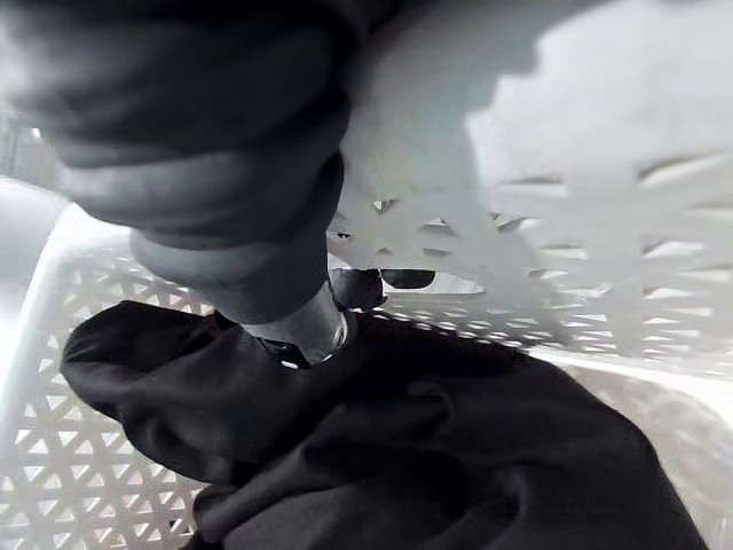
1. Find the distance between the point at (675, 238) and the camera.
6.2 centimetres.
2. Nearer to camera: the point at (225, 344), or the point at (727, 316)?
The point at (727, 316).
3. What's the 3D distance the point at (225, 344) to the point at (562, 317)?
11.4 centimetres.
